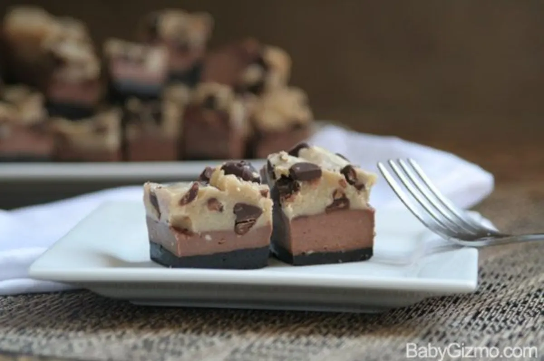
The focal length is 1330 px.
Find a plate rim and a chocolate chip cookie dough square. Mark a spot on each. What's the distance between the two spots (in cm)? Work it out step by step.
Plate rim: pixel (240, 275), depth ≈ 38.6 cm
Chocolate chip cookie dough square: pixel (211, 220), depth ≈ 41.7 cm
Offset across the image ≈ 1.8 cm
Depth offset = 41.7 - 38.6 = 3.1 cm
Total distance = sqrt(offset across the image^2 + depth offset^2) = sqrt(1.8^2 + 3.1^2) = 3.6 cm
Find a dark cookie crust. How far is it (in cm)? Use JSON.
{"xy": [212, 259], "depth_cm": 41.9}
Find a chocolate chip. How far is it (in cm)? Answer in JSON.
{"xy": [242, 171], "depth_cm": 42.5}
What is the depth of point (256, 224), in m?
0.423
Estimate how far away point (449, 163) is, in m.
0.556
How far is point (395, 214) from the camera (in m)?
0.487
